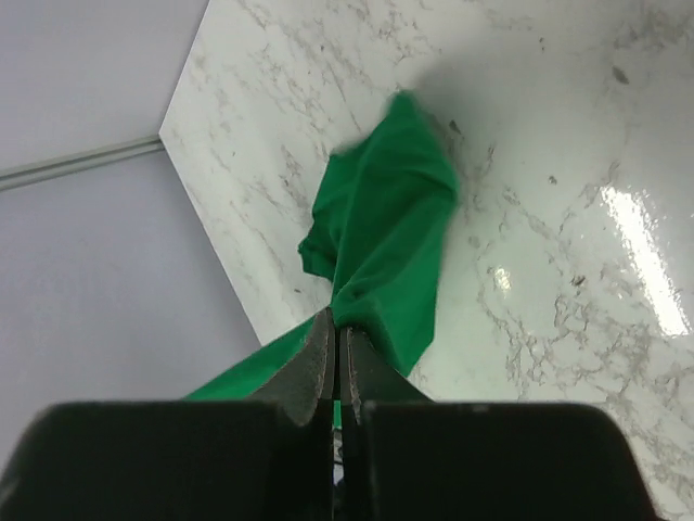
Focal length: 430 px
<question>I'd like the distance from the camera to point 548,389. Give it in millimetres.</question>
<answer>402 millimetres.</answer>
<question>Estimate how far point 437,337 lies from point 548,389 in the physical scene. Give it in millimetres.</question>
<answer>129 millimetres.</answer>
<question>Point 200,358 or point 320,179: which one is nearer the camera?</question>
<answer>Point 320,179.</answer>
